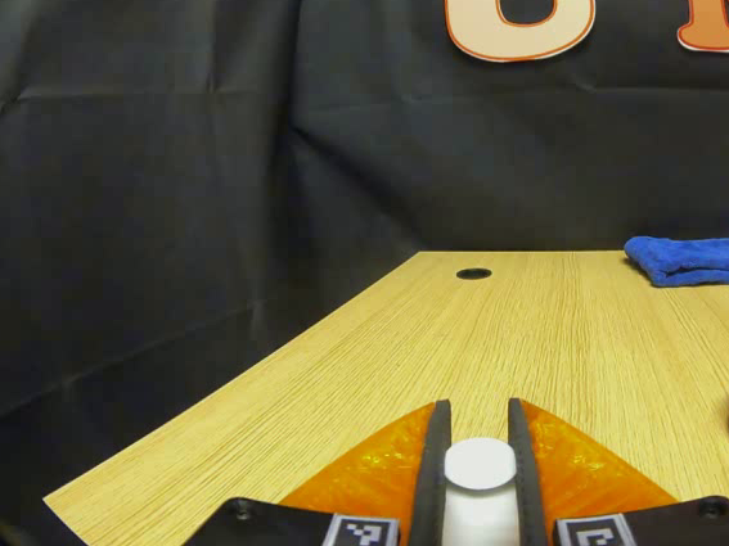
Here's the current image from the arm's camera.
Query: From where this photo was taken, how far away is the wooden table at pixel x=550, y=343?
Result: 38.7 centimetres.
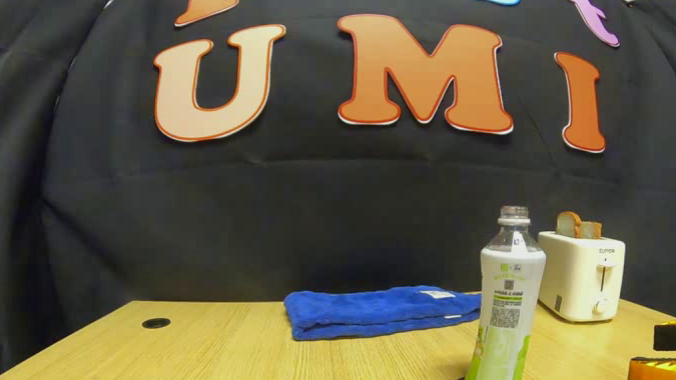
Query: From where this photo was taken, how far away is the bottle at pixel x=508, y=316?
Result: 23.5 centimetres.
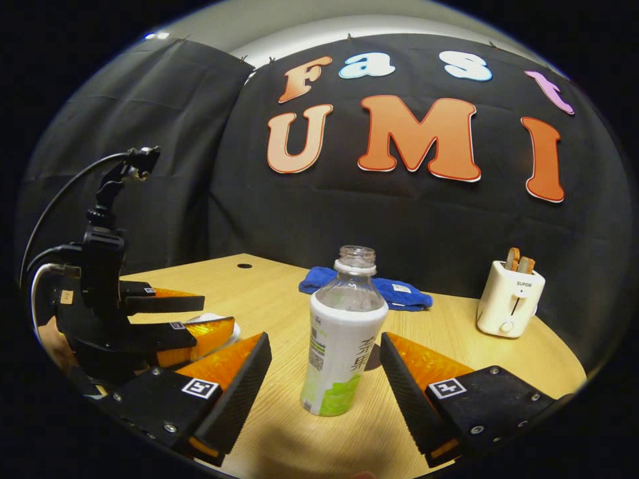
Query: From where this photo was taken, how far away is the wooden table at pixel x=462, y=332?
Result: 31.9 centimetres.
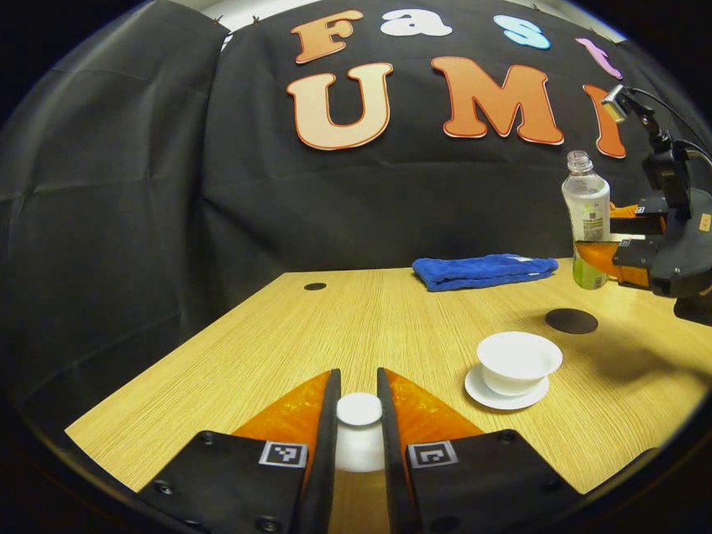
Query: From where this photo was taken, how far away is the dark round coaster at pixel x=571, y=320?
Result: 32.6 centimetres.
